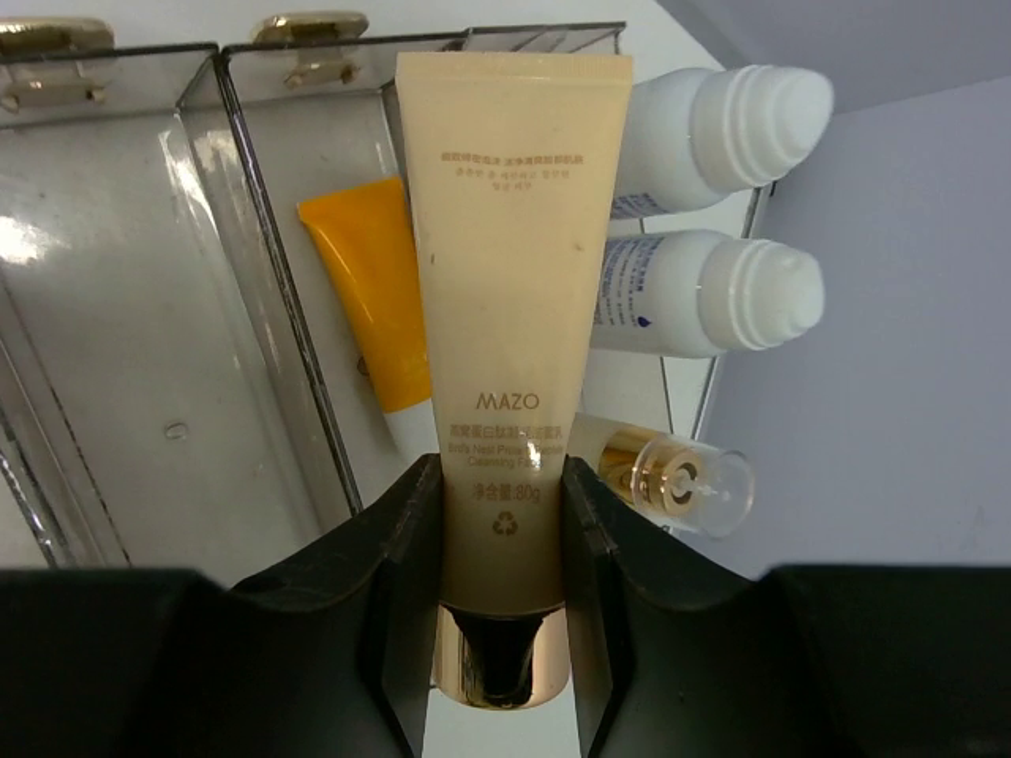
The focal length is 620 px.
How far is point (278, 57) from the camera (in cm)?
18.1
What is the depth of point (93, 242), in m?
0.204
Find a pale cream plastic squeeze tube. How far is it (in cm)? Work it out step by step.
Position in the image: (511, 133)
Edges: (504, 617), (514, 54)
Size in pixels = √((514 − 504)² + (617 − 54)²) = 563 px
Real size ≈ 10.8 cm
Depth = focal length × real size / size in pixels = 620 × 10.8 / 563 = 11.9 cm
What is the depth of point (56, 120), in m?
0.193
